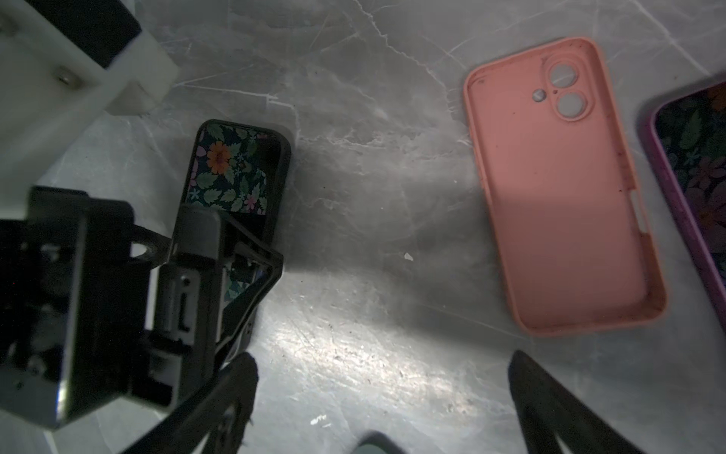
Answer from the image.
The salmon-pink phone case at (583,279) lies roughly 12.7 cm from the fingertips.
